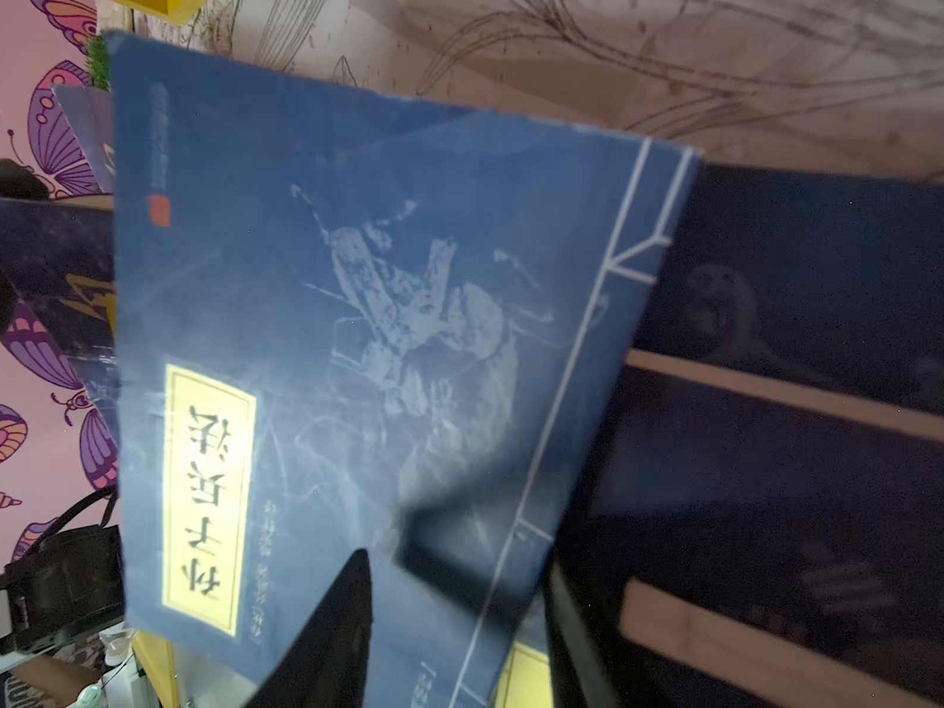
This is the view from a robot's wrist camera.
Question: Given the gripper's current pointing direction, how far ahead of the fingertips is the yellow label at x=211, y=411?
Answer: 0.031 metres

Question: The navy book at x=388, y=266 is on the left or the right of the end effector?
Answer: left

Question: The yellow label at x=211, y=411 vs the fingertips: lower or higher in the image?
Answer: higher

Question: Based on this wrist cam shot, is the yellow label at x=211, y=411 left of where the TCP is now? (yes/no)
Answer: yes

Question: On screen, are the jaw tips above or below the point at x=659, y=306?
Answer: below

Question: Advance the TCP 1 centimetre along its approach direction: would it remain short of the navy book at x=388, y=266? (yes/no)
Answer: yes

